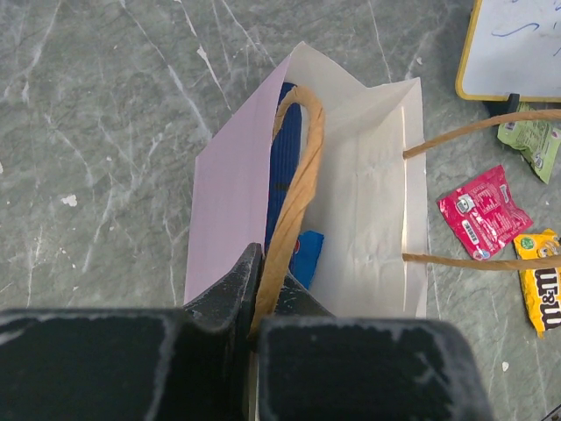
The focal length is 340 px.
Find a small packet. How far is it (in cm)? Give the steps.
Position in the image: (479, 210)
Endpoints: (468, 183), (505, 245)
Apparent size = √((505 − 468)² + (245 − 183)²) = 72 px
Actual size ≈ 8.6 cm
Distance = focal length × actual size / apparent size = 340 × 8.6 / 72 = 40.6 cm
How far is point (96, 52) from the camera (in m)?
0.353
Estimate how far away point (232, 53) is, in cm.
38.5
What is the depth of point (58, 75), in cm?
34.1
